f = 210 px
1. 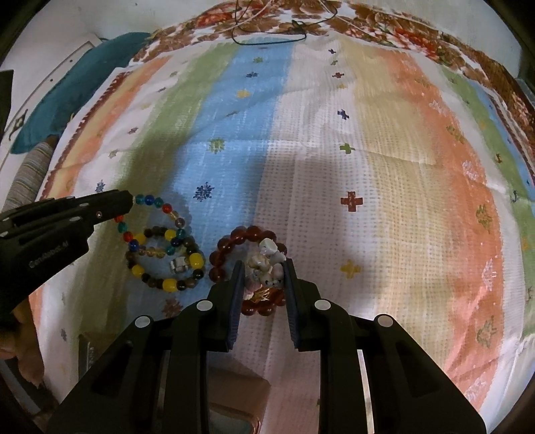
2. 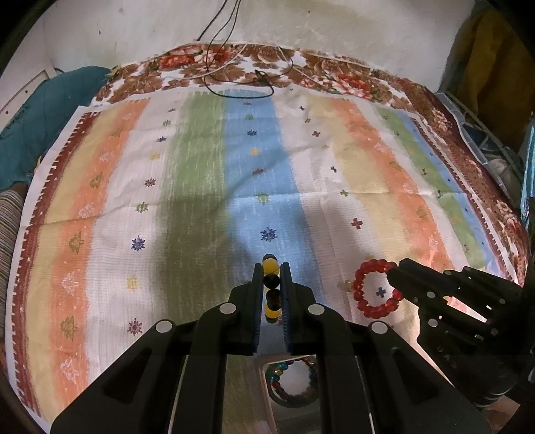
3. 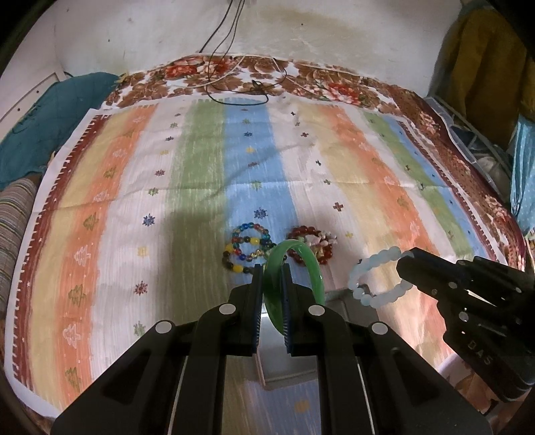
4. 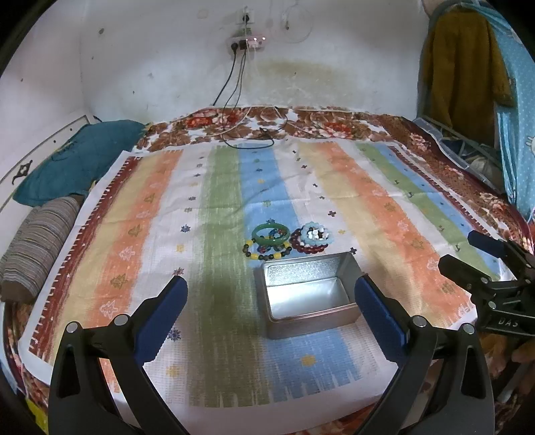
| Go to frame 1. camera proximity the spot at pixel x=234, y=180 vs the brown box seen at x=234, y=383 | The brown box seen at x=234, y=383. |
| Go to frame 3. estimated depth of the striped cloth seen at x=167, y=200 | 0.32m. |
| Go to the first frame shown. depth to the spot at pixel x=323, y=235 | 0.16m. |
